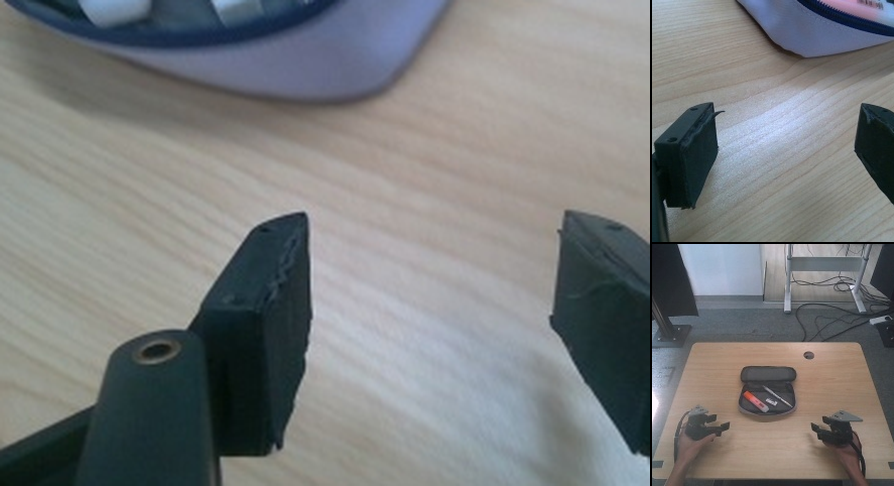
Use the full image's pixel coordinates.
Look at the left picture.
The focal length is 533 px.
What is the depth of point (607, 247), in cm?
8.5
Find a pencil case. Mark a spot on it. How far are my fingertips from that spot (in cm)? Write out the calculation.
Where the fingertips would meet: pixel (431, 252), depth ≈ 11.2 cm
Pencil case: pixel (323, 45), depth ≈ 17.0 cm
Ahead = object depth − fingertip depth = 17.0 − 11.2 = 5.8 cm
Right of the fingertips ≈ -3.0 cm
Down from the fingertips ≈ -6.3 cm
Straight-line distance = √(ahead² + right² + down²) = √(5.8² + (-3.0)² + (-6.3)²) = 9.1 cm
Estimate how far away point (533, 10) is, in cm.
20.8
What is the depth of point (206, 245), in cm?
16.3
